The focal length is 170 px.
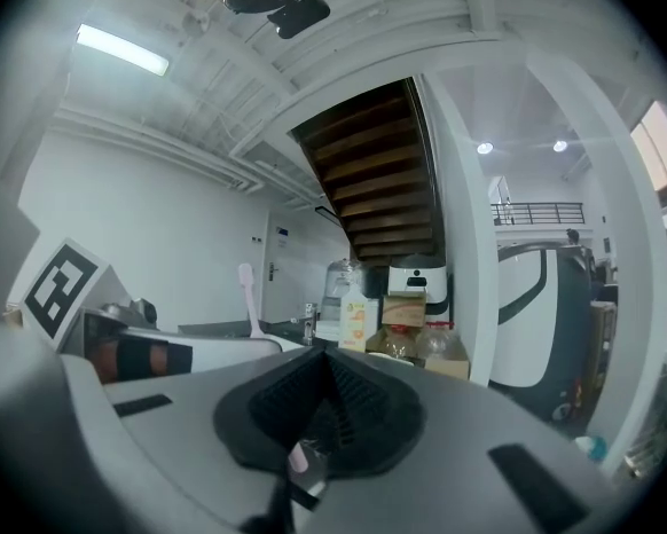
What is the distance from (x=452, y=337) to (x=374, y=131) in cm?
198.5

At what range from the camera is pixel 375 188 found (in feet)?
6.395

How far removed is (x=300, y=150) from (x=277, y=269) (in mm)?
2051

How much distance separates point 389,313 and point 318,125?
1992mm

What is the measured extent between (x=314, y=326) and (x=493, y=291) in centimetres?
82.7

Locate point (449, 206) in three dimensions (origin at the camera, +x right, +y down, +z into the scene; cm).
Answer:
(105.8, -54.6, 135.3)

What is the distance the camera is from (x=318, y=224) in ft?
12.160

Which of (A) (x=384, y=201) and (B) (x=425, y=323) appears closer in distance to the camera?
(B) (x=425, y=323)

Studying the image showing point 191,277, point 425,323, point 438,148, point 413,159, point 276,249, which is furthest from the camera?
point 276,249

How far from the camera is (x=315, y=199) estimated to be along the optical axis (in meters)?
2.975

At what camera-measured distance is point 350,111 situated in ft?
4.550

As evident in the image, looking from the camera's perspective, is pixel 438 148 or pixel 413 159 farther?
pixel 413 159

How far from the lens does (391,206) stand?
2056 millimetres

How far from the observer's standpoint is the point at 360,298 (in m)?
0.617

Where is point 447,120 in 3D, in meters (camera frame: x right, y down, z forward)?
(0.684, -0.876, 0.736)

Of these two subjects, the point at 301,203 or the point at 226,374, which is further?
the point at 301,203

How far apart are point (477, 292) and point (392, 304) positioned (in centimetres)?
64.2

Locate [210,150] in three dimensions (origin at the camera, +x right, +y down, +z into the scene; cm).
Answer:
(-175.5, -164.7, 187.3)

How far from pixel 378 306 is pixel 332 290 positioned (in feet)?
2.182

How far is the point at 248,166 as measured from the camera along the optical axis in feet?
6.611

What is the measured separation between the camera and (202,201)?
2.166 metres

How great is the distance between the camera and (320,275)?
139.15 inches

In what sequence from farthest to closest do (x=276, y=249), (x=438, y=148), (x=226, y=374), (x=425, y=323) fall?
(x=276, y=249), (x=438, y=148), (x=425, y=323), (x=226, y=374)
